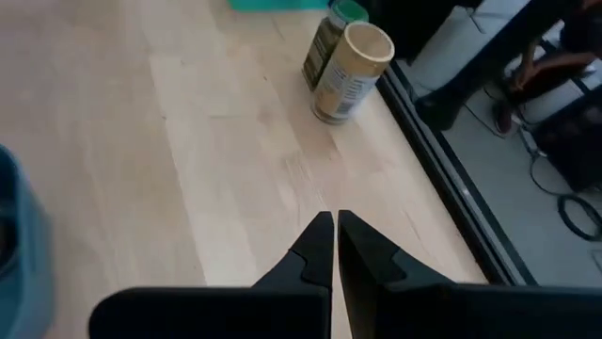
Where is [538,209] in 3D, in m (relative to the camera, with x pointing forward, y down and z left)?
(1.685, 0.212, -1.316)

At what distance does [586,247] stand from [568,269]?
242mm

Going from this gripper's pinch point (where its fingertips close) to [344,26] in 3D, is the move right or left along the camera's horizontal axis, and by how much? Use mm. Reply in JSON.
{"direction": "right", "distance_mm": 36}

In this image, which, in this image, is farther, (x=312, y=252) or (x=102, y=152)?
(x=102, y=152)

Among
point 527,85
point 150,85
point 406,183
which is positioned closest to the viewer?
point 150,85

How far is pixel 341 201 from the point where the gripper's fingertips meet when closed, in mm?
241

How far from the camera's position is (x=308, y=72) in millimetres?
408

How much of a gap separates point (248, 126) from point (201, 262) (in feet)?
0.525

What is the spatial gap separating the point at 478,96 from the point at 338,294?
218.4 cm

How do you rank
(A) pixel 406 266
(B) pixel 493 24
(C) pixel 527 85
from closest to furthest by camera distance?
(A) pixel 406 266
(C) pixel 527 85
(B) pixel 493 24

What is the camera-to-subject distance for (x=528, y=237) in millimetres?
1563

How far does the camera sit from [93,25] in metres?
0.357

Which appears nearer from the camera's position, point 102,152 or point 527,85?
point 102,152

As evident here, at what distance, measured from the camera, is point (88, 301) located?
23.5cm

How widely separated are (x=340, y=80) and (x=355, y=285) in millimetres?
291

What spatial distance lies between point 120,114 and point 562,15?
151.9 centimetres

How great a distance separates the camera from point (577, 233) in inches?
66.38

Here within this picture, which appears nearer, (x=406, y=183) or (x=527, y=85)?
(x=406, y=183)

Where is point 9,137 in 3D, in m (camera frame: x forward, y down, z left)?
(0.273, -0.031, 0.264)

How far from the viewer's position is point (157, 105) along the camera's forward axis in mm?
333

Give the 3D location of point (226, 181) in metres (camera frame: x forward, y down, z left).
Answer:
(0.317, 0.010, 0.079)

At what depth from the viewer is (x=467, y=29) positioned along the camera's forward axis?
240.0 cm

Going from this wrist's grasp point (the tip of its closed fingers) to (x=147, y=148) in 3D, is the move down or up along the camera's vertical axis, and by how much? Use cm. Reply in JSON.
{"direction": "up", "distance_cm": 4.2}

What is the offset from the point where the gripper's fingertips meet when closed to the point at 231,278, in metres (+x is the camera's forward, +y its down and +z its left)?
(0.165, 0.078, 0.074)

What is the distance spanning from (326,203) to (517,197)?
1.785 m

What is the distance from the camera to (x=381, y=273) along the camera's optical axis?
64mm

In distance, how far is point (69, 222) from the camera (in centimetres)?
25.6
